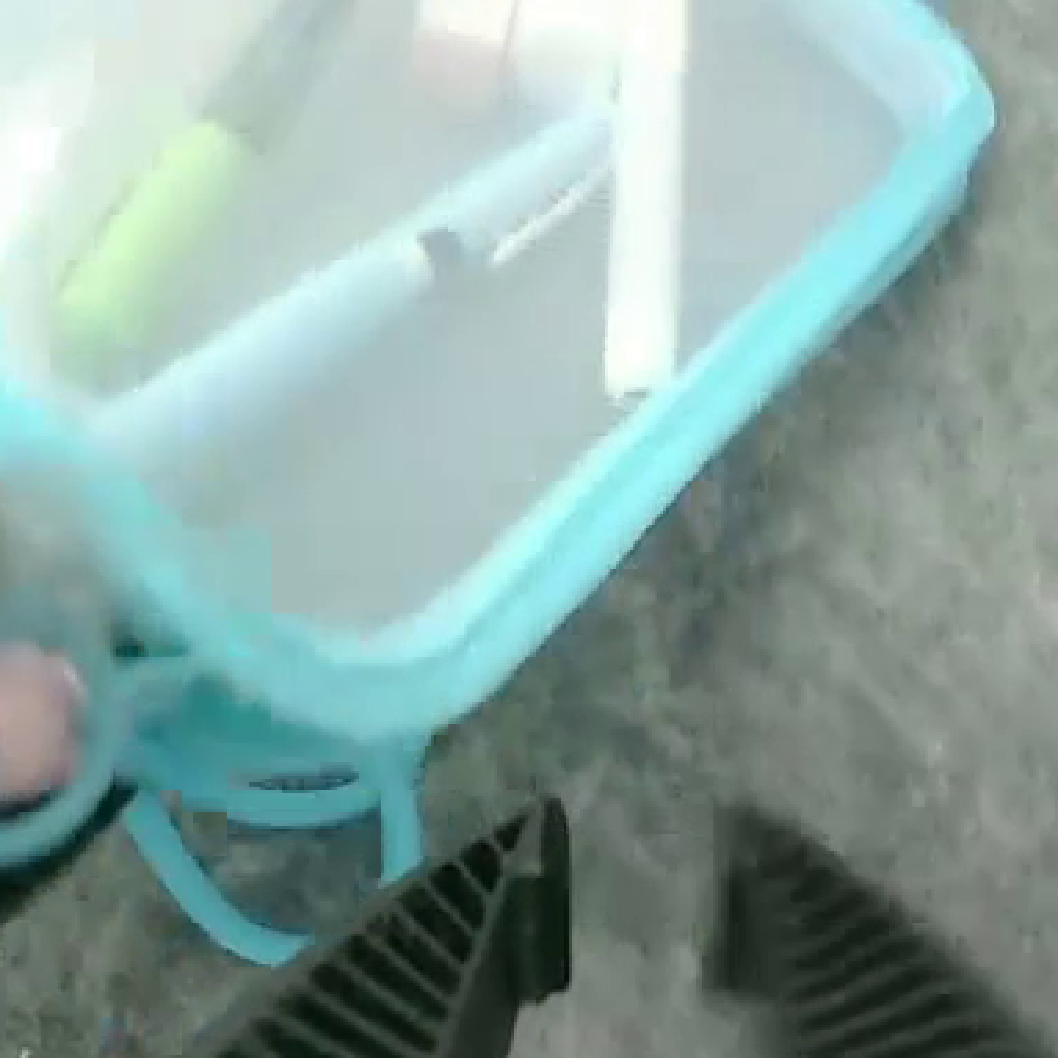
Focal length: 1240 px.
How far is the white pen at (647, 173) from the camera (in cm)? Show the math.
Actual size ≈ 1.4 cm
Edges: (613, 172), (682, 175)
Size in the image = √((682 − 613)² + (175 − 172)²) = 69 px
Distance = focal length × actual size / size in the image = 1240 × 1.4 / 69 = 25.2 cm
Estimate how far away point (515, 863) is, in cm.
12.2
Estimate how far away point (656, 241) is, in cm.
24.1
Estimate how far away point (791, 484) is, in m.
0.236
